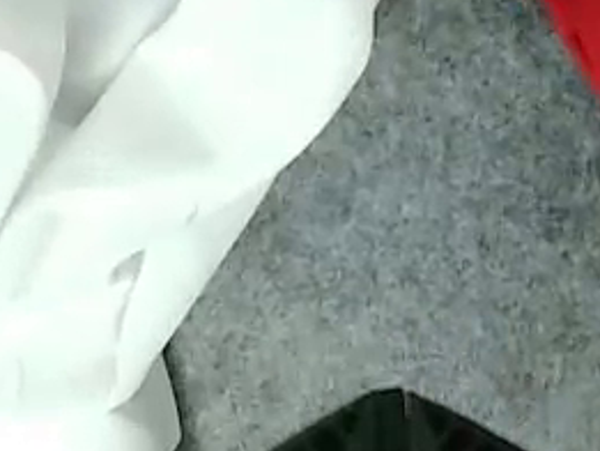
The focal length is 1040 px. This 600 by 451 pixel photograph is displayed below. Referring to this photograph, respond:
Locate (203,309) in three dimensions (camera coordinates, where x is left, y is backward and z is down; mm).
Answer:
(20, -224, 18)

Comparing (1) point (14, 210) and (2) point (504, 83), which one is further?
(2) point (504, 83)

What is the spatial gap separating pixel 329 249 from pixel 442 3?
2.17 inches

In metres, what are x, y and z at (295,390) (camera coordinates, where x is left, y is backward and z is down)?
(0.001, -0.227, 0.036)

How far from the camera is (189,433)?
9.19 inches

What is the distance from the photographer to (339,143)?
208 millimetres

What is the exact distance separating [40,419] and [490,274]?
0.09 metres

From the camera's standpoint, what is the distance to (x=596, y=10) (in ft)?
0.61

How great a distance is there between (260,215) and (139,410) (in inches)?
1.81

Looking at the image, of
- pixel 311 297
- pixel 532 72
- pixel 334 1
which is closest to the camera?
pixel 334 1

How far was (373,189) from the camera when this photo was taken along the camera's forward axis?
21.0 cm

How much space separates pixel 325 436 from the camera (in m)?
0.12

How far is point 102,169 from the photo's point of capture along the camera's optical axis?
18.1cm

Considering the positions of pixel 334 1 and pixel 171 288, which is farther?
pixel 171 288

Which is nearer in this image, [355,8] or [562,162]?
[355,8]

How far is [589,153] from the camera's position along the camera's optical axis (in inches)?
7.93

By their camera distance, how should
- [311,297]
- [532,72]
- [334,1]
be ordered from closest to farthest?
1. [334,1]
2. [532,72]
3. [311,297]

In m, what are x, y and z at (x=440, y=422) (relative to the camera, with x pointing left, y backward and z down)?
(-0.016, -0.119, 0.023)

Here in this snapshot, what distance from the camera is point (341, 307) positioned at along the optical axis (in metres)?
0.22

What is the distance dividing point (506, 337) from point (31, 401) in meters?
0.09

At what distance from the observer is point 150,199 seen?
18.4 cm

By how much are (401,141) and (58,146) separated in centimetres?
6.4
